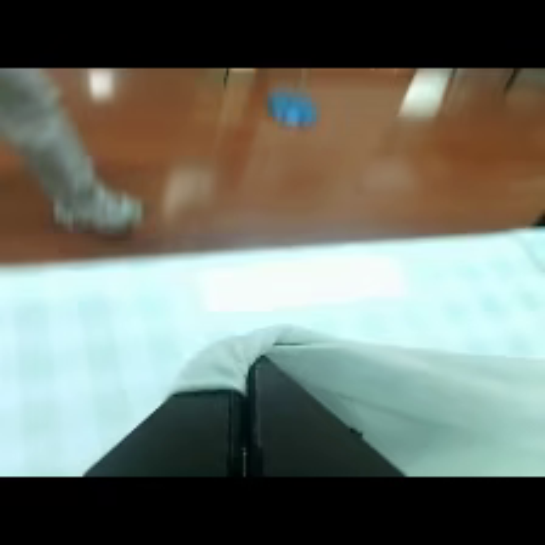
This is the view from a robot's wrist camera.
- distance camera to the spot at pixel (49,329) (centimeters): 73.5
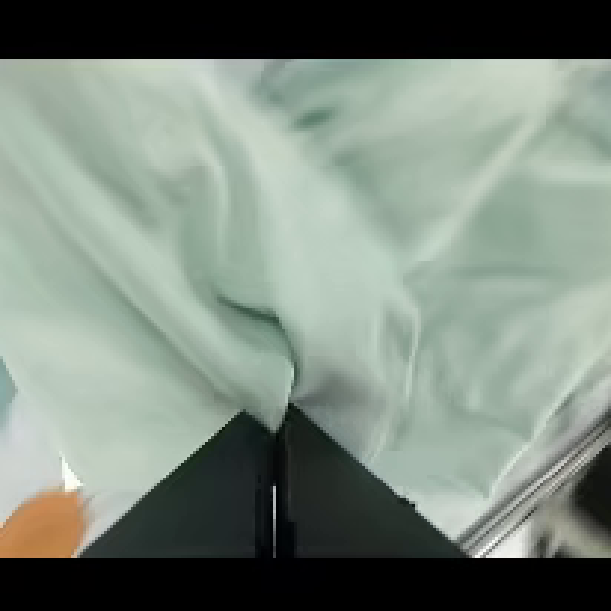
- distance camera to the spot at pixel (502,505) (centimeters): 58.4
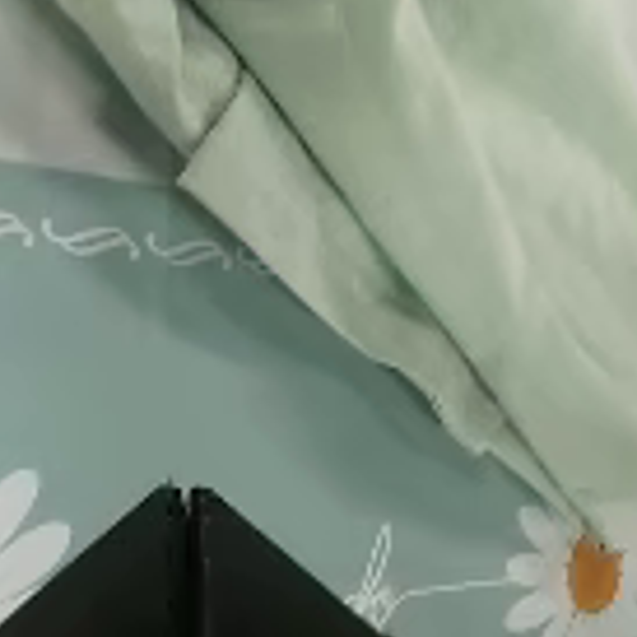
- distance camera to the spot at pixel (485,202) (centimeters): 43.4
